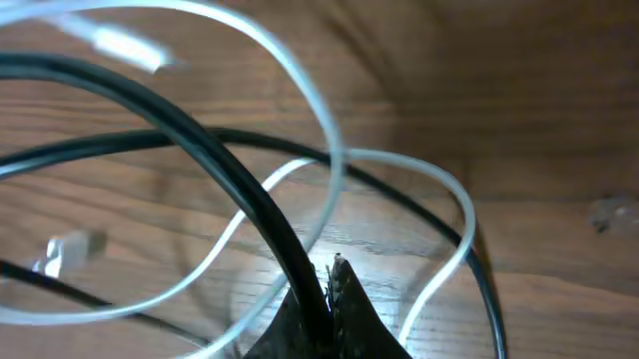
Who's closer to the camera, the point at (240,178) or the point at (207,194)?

the point at (240,178)

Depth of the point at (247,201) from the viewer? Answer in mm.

69 mm

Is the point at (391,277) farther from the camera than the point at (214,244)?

no

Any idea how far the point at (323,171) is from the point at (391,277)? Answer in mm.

57 mm

